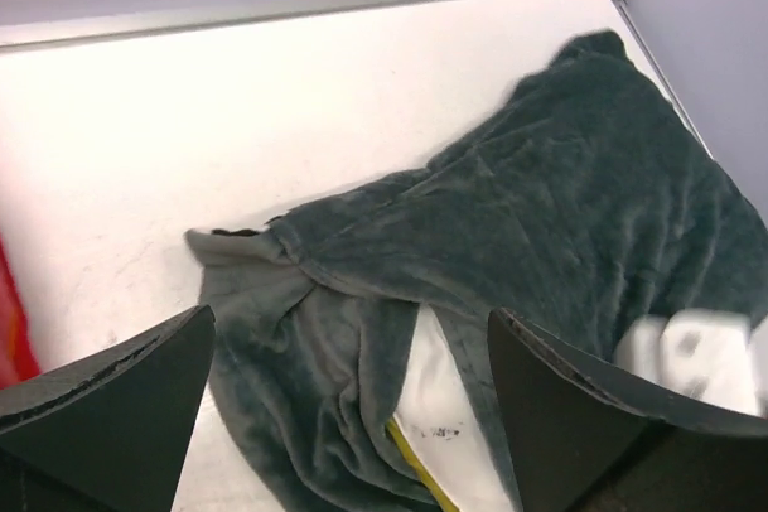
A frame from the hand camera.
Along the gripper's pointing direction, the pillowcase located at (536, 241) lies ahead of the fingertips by 0.234 m.
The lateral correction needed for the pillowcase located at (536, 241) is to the right.
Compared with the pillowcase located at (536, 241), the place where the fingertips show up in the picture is lower.
